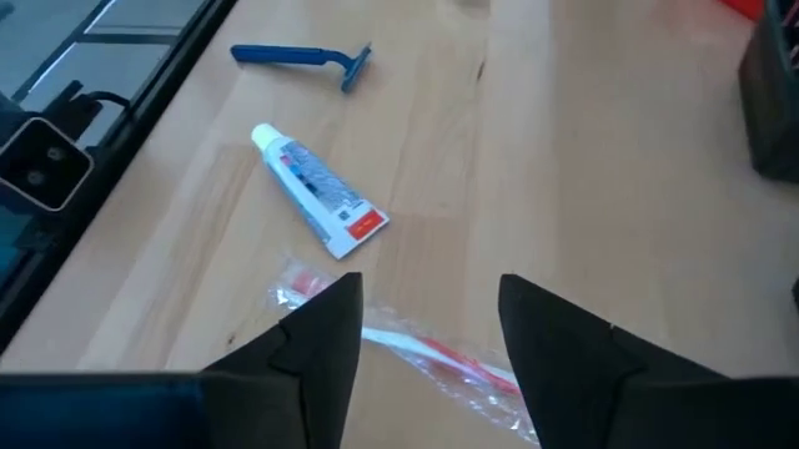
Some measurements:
* **the dark blue razor at (x=247, y=54) distance (gripper tips) (metres):** 0.28
